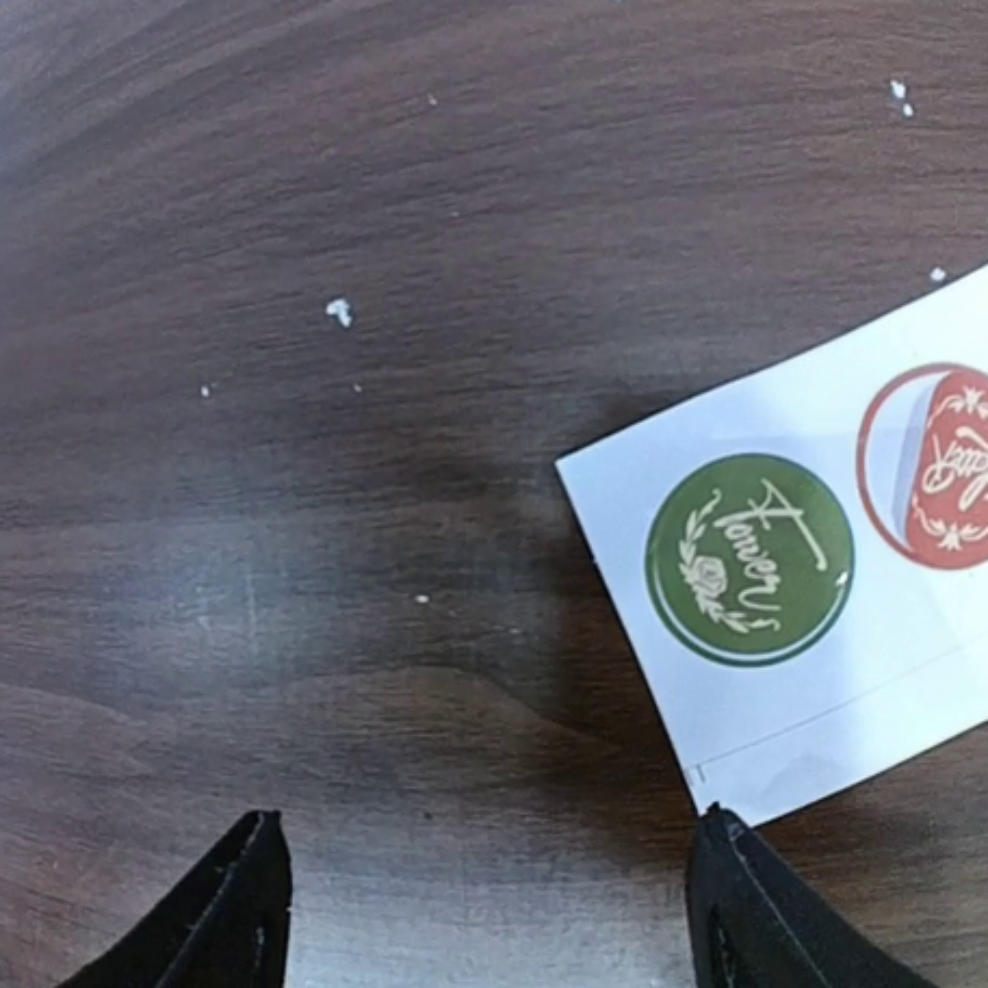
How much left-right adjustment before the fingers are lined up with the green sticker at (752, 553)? right by 4.1 centimeters
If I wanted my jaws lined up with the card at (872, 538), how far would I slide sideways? right by 6.0 centimeters
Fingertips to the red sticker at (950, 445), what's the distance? 9.4 centimeters
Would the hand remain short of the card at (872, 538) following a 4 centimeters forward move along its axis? no
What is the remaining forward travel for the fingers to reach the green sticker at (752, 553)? 3.1 centimeters
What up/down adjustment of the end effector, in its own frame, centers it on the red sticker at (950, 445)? up by 4.9 centimeters
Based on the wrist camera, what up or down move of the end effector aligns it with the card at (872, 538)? up by 3.5 centimeters
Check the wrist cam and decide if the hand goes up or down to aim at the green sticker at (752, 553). up
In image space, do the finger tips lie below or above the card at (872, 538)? below
